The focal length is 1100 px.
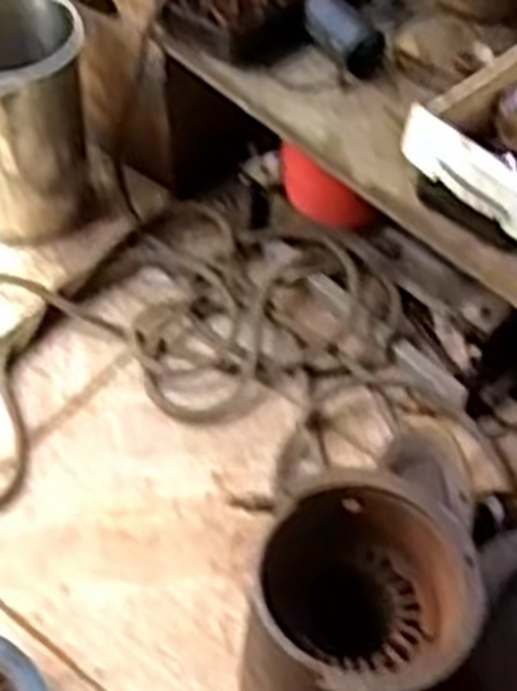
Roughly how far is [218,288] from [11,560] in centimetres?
33.5

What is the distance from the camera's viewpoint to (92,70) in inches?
42.60

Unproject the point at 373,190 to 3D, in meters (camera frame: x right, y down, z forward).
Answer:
(0.089, -0.121, 0.862)

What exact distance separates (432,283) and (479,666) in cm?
31.7

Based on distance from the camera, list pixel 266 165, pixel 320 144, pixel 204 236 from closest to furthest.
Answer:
pixel 320 144
pixel 266 165
pixel 204 236

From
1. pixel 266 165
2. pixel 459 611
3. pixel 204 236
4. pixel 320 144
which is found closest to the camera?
pixel 459 611

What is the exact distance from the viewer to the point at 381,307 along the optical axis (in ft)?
3.484

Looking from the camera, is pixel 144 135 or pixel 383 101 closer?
pixel 383 101

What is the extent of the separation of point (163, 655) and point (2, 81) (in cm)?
50.7

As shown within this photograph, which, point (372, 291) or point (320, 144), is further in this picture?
point (372, 291)

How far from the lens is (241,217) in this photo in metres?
1.138

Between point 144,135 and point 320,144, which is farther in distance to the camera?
point 144,135

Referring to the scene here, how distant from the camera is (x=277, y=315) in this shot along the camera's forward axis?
1.054 m

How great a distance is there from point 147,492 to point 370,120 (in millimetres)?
364

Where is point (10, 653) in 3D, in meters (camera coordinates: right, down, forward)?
(-0.181, 0.225, 0.791)

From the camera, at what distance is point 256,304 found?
105.9 centimetres

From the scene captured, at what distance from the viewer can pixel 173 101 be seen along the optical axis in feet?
3.572

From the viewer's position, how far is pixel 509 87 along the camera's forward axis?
837mm

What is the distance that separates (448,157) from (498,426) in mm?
304

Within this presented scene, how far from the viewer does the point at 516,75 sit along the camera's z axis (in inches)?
33.12

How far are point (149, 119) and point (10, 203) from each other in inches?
6.34

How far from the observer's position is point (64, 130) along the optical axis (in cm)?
105.0

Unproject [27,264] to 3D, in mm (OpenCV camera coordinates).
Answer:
(-230, -80, 1079)
